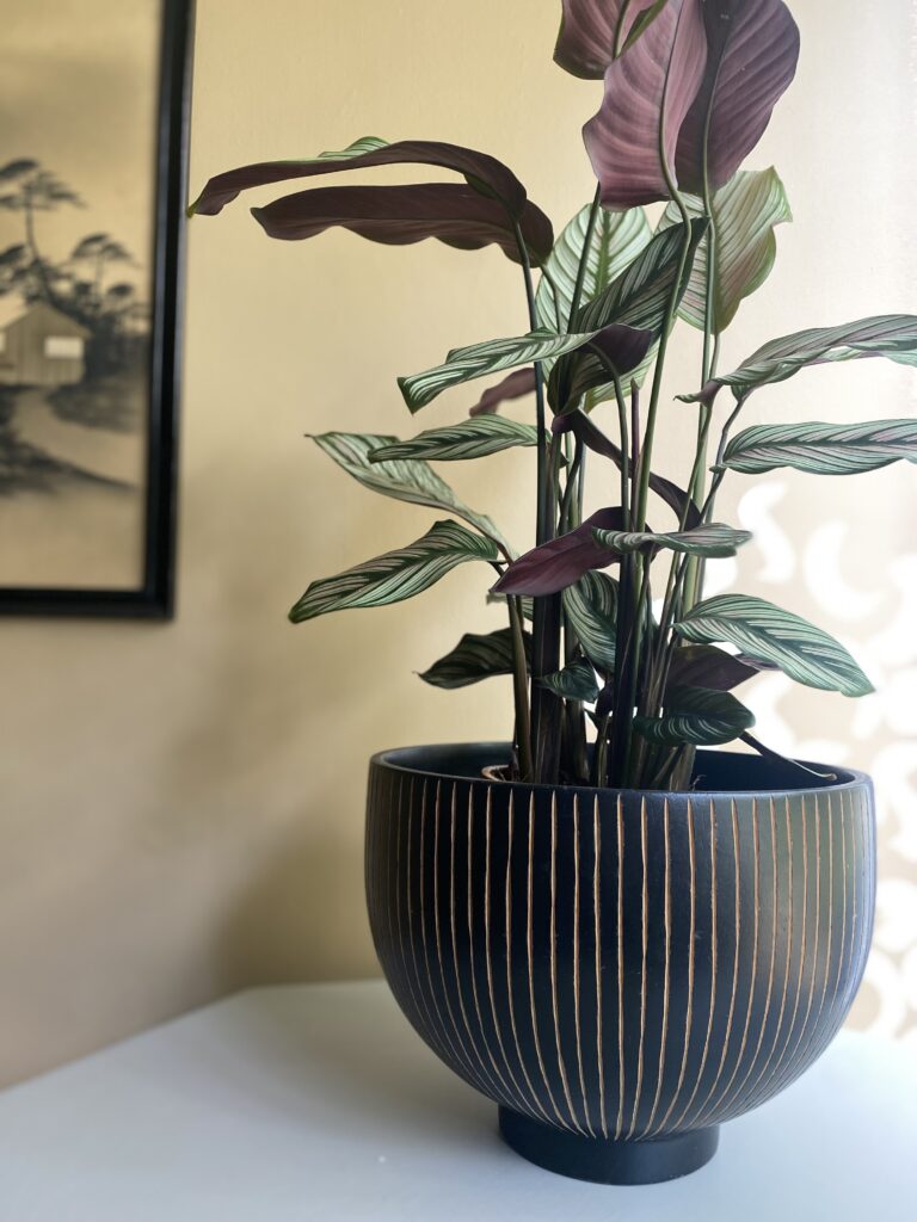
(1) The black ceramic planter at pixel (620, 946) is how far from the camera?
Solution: Relative to the camera, the black ceramic planter at pixel (620, 946) sits at a depth of 72.7 centimetres.
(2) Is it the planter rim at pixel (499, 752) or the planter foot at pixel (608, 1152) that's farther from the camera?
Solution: Checking the planter rim at pixel (499, 752) against the planter foot at pixel (608, 1152), the farther from the camera turns out to be the planter rim.
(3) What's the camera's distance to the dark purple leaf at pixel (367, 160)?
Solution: Seen from the camera, the dark purple leaf at pixel (367, 160) lies at a depth of 75.0 centimetres.
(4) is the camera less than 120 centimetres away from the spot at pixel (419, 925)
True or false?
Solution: true
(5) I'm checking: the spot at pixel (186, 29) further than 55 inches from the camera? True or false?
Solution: false
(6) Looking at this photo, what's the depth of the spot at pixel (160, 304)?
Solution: The spot at pixel (160, 304) appears at a camera distance of 108.1 centimetres.
